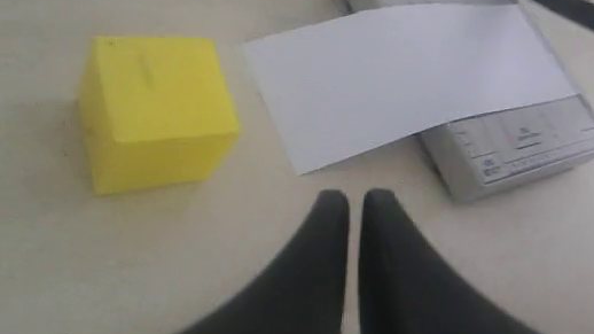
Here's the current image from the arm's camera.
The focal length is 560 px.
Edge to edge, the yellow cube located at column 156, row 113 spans 8.2 centimetres.
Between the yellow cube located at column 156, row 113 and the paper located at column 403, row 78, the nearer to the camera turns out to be the yellow cube.
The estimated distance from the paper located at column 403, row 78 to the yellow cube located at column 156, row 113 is 19.4 centimetres.
